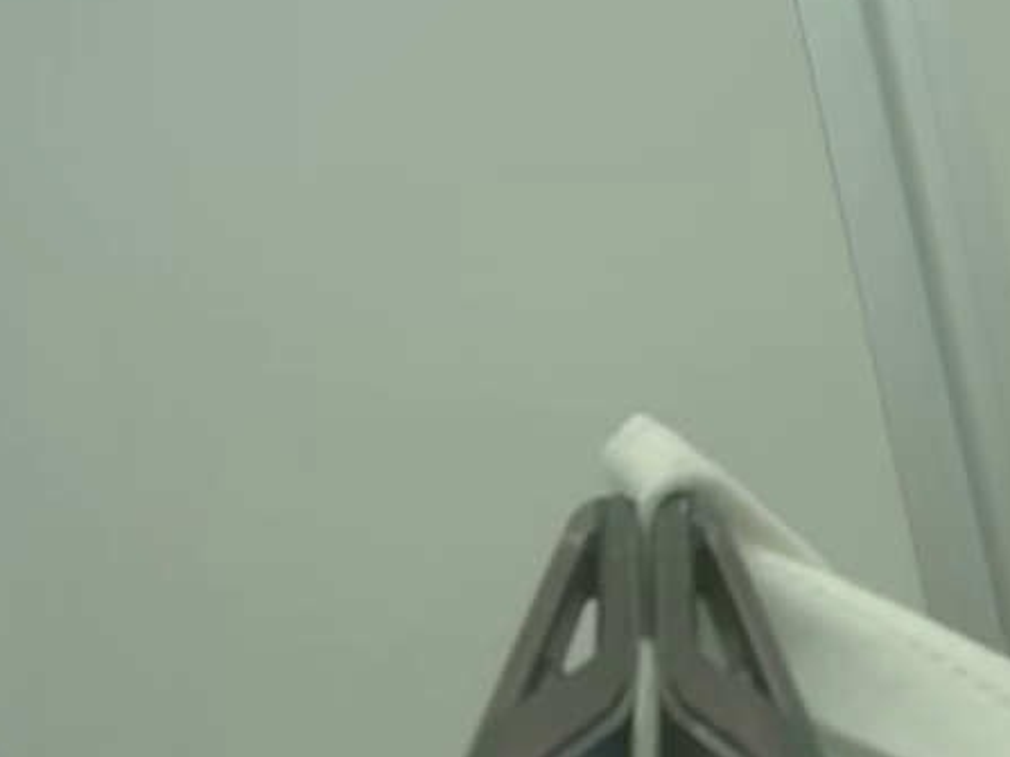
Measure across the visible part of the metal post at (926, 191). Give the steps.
Real size ~ 6.5 cm
Edge pixels: (841, 211), (991, 177)
Size in pixels = sqrt((991 - 841)**2 + (211 - 177)**2) = 154 px
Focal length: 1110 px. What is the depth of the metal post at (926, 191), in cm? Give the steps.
Distance from the camera = focal length * real size / size in pixels = 1110 * 6.5 / 154 = 46.9 cm
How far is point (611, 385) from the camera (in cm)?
41.7
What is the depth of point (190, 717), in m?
0.368
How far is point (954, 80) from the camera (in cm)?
45.5
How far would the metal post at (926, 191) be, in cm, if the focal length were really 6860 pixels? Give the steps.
Distance from the camera = focal length * real size / size in pixels = 6860 * 6.5 / 154 = 289.5 cm
